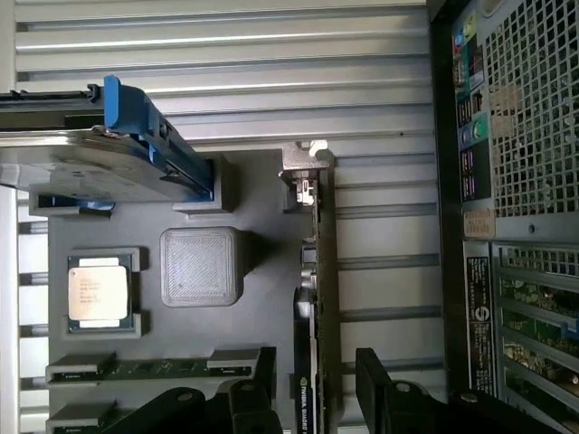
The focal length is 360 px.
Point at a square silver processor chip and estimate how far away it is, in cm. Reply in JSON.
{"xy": [97, 288], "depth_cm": 25.2}
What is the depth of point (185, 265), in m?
0.127
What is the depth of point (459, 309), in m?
0.256
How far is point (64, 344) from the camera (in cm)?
26.4
